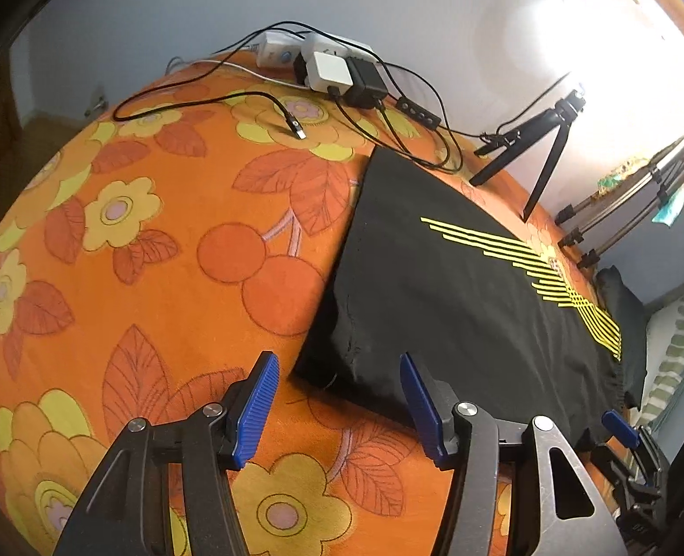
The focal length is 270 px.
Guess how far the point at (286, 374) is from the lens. 13.3cm or so.
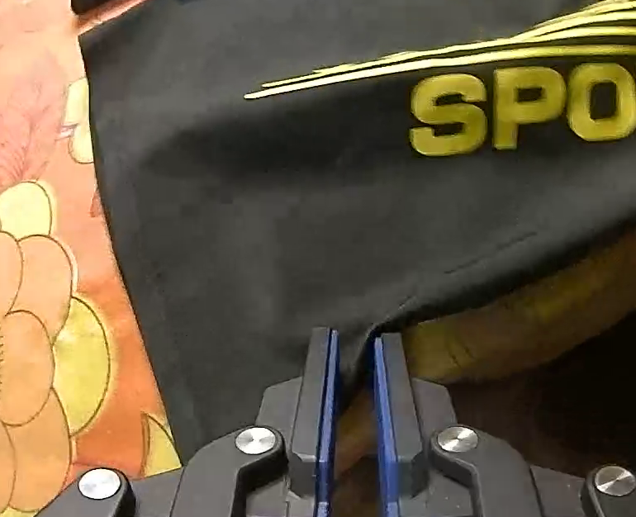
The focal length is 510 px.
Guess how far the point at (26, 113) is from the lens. 21.8cm or so.
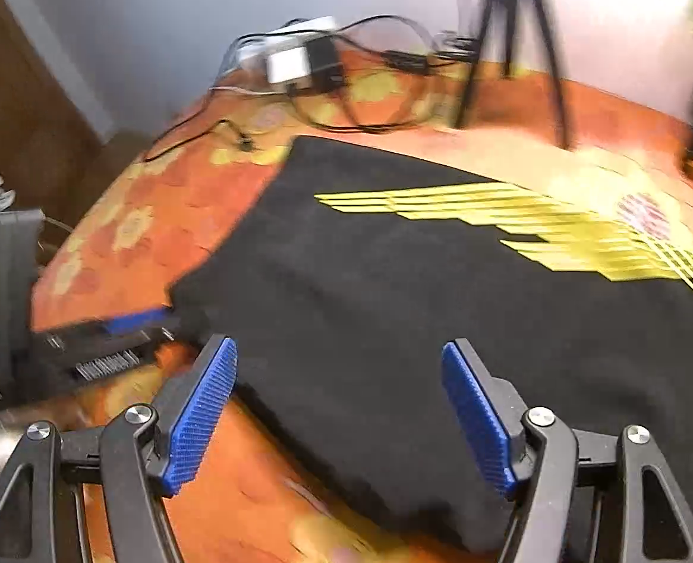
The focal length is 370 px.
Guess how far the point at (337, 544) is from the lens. 16.8cm or so.
